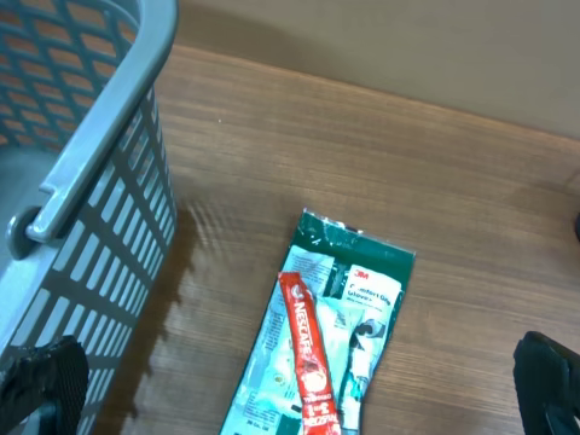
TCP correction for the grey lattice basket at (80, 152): Left 9.4cm and up 2.6cm.
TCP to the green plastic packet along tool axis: 29.5cm.
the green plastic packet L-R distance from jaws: Right 4.6cm.
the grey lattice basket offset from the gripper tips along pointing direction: 8.4cm.
